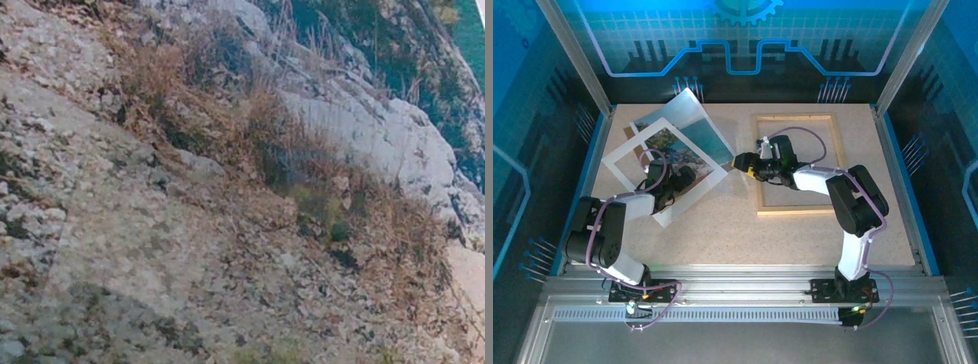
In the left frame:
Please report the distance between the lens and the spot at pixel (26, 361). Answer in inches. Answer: Approx. 3.8 in.
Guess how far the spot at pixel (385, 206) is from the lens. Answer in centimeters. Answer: Approx. 14.3 cm.
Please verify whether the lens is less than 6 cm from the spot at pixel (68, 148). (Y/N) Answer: N.
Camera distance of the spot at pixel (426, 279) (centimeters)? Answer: Approx. 14.5 cm.
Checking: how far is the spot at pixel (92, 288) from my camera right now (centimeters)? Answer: Approx. 10.4 cm.
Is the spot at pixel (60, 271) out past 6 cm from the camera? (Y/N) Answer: Y.
